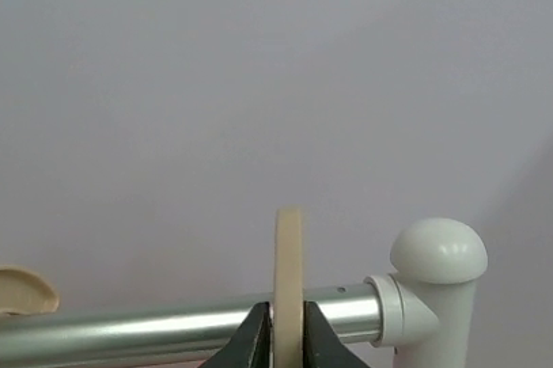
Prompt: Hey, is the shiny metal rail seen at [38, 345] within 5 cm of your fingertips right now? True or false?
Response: False

